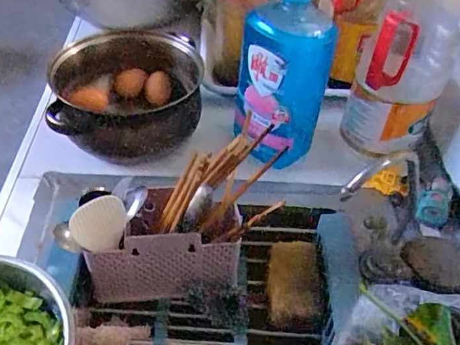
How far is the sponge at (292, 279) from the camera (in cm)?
63.7
